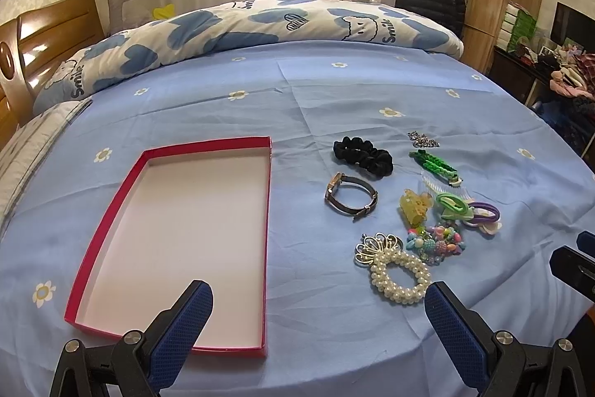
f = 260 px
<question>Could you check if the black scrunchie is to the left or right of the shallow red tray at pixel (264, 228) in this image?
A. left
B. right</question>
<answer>B</answer>
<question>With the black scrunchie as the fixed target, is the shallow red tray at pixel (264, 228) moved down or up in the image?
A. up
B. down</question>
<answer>A</answer>
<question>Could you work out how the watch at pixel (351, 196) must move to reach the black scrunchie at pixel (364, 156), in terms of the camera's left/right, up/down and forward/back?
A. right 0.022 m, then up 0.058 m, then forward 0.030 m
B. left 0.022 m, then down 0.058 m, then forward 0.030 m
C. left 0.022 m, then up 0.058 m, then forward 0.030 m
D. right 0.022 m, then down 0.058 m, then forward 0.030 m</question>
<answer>A</answer>
